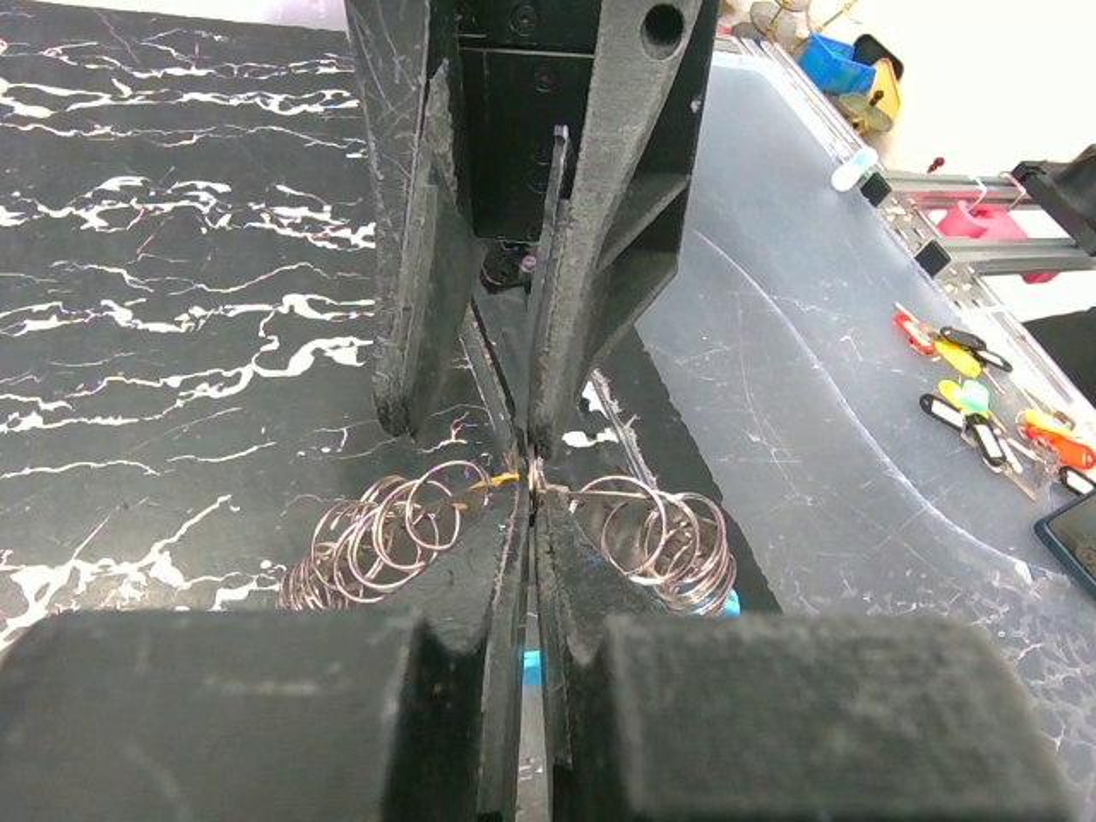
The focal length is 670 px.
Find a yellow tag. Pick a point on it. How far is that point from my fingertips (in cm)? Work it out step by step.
Where the fingertips would meet: at (527, 501), depth ≈ 14.9 cm
Yellow tag: at (961, 360), depth ≈ 61.5 cm
Ahead = object depth − fingertip depth = 61.5 − 14.9 = 46.6 cm
Right of the fingertips ≈ 39.6 cm
Down from the fingertips ≈ -7.0 cm
Total distance = √(ahead² + right² + down²) = √(46.6² + 39.6² + (-7.0)²) = 61.6 cm
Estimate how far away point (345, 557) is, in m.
0.345
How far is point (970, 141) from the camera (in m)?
2.058
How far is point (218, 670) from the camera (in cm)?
3.2
